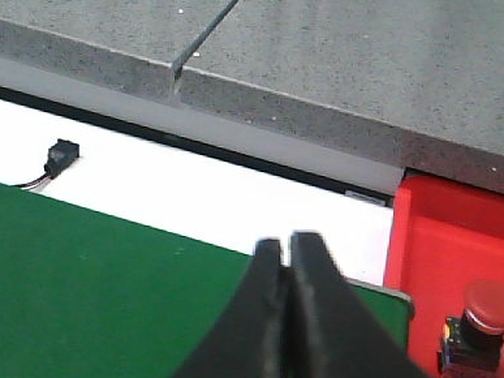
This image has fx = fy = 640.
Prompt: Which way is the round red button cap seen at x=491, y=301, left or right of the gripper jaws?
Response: Right.

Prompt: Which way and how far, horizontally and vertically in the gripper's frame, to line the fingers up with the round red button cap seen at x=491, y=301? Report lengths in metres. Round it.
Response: 0.13 metres to the right and 0.19 metres down.

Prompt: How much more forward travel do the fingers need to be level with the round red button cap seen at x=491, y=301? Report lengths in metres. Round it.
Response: ~0.25 metres.

